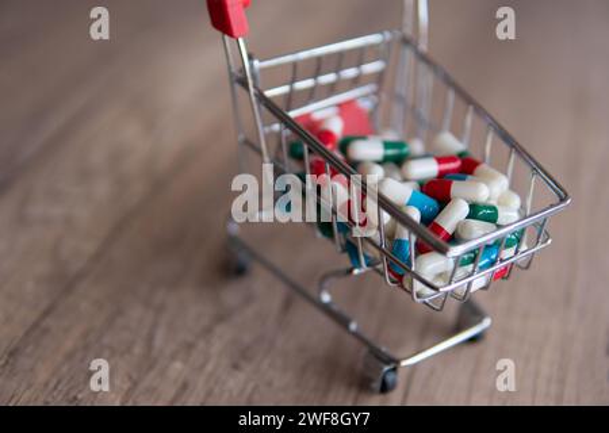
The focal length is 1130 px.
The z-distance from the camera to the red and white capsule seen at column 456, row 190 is 30.4 centimeters.
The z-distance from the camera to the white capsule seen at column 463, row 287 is 30.8 centimeters.
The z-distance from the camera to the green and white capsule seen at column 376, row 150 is 32.4 centimeters.
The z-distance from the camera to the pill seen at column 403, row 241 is 29.3 centimeters.
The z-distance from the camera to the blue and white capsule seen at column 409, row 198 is 30.1 centimeters.
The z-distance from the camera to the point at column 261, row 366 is 33.9 centimeters.
